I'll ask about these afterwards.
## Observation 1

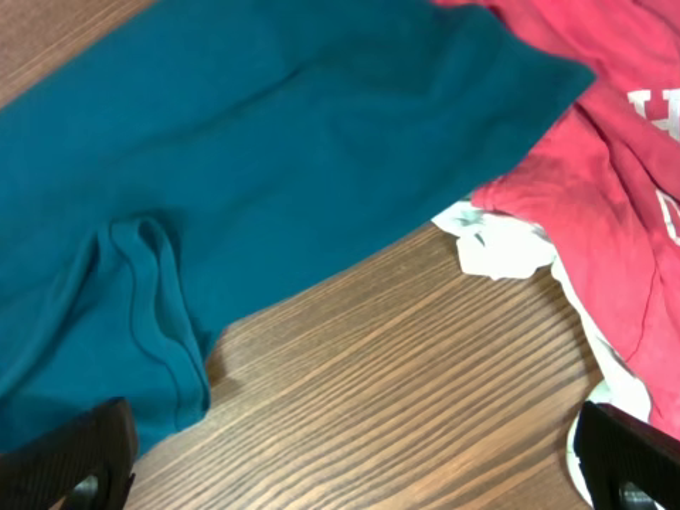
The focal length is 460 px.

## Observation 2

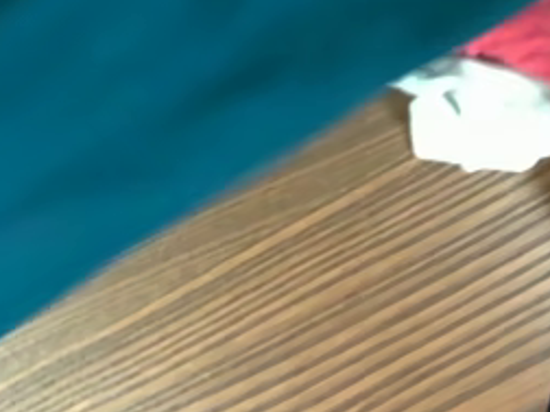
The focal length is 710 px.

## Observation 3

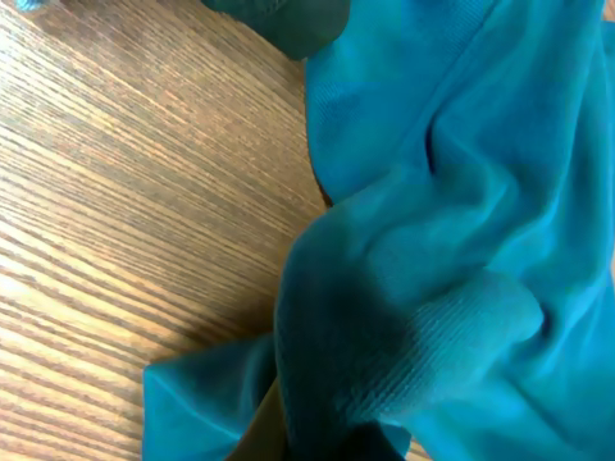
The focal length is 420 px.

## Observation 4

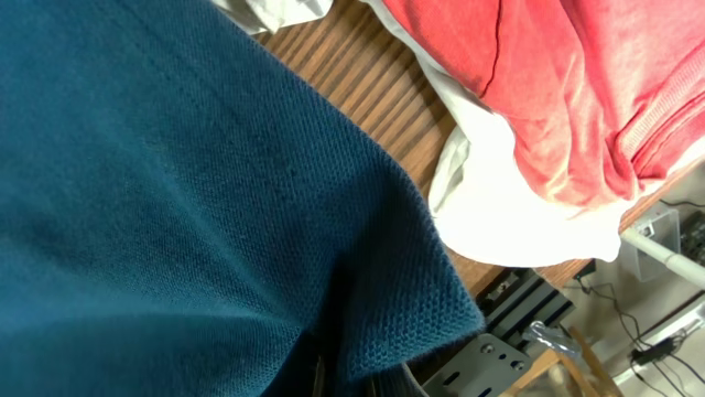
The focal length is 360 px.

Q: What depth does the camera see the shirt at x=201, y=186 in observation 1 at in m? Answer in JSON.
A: {"result_m": 0.324}
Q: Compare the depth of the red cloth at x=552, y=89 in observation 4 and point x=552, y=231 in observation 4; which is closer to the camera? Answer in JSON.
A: {"result": "red cloth at x=552, y=89 in observation 4"}
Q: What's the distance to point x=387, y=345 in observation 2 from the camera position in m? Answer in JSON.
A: {"result_m": 0.312}
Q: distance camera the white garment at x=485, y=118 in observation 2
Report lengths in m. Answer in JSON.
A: {"result_m": 0.268}
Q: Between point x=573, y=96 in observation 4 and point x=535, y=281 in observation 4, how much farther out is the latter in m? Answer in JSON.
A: {"result_m": 0.046}
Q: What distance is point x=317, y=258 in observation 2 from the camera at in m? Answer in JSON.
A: {"result_m": 0.303}
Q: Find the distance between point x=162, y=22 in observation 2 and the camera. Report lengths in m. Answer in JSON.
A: {"result_m": 0.277}
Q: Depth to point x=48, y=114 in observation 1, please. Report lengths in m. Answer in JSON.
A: {"result_m": 0.330}
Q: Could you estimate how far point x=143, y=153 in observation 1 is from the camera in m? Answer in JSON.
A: {"result_m": 0.326}
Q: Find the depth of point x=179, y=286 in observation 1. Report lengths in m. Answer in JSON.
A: {"result_m": 0.323}
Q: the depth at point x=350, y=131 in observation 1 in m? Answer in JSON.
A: {"result_m": 0.313}
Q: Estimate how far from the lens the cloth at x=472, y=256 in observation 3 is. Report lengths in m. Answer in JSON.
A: {"result_m": 0.224}
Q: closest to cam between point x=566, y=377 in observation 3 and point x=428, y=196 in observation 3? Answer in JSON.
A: {"result": "point x=428, y=196 in observation 3"}
